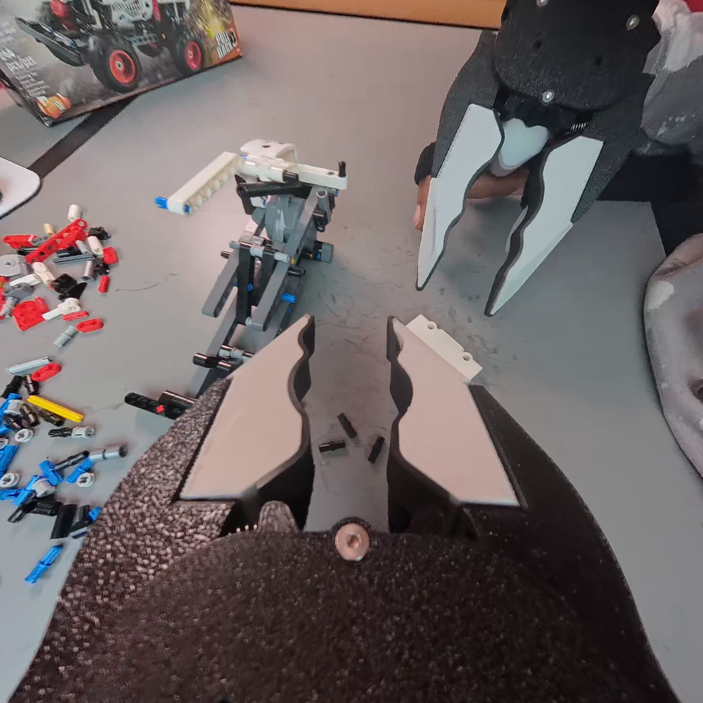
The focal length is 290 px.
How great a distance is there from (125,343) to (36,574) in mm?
134

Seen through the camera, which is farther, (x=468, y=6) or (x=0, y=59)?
(x=468, y=6)

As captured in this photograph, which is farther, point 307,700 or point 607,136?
point 607,136

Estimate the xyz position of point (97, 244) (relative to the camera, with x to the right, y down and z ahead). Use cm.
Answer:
(-21.3, -9.0, 24.7)

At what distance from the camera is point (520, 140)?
0.594 feet

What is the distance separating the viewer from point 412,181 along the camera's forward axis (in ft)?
0.96

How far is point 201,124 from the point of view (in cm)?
33.9

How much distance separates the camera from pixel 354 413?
0.19m

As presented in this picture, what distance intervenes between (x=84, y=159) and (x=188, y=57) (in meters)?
0.20

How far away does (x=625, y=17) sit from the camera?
14.2cm

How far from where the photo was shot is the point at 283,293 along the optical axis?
19.1 cm

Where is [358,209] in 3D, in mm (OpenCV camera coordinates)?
(7, -133, 276)

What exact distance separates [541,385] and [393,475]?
0.17 meters

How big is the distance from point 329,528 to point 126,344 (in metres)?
0.19

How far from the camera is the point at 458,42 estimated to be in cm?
43.4

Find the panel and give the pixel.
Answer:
(443, 348)

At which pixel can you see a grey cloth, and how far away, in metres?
(677, 361), 0.185 metres

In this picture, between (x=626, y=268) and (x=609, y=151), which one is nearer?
(x=609, y=151)

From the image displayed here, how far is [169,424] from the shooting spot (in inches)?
7.34
